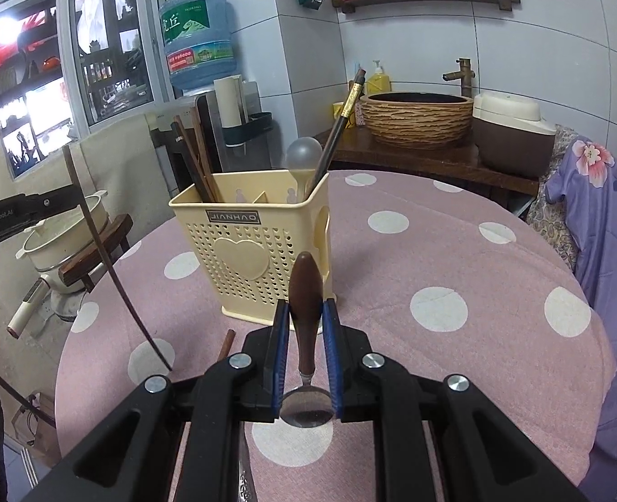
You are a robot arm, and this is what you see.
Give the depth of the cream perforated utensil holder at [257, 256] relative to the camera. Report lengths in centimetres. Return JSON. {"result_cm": 24.0}
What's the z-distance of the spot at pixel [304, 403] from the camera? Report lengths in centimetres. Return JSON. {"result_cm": 11.7}
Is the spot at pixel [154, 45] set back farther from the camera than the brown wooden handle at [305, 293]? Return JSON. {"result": true}
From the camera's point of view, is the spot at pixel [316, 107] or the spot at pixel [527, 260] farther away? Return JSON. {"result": "spot at pixel [316, 107]"}
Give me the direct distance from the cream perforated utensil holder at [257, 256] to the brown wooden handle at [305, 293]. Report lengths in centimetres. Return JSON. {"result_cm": 12.6}
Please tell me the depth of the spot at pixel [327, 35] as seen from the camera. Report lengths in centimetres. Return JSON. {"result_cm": 89.3}
